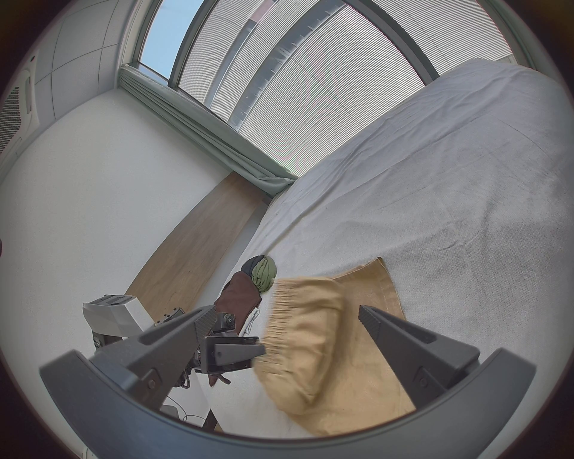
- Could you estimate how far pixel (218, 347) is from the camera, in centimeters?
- 14.9 centimeters
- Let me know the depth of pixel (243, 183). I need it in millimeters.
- 1388 millimeters
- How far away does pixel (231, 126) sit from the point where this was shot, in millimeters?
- 1133 millimeters
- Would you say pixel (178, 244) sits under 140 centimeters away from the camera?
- Yes
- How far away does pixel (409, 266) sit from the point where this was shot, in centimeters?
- 19.4 centimeters
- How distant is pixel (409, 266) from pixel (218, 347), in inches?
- 11.3 inches
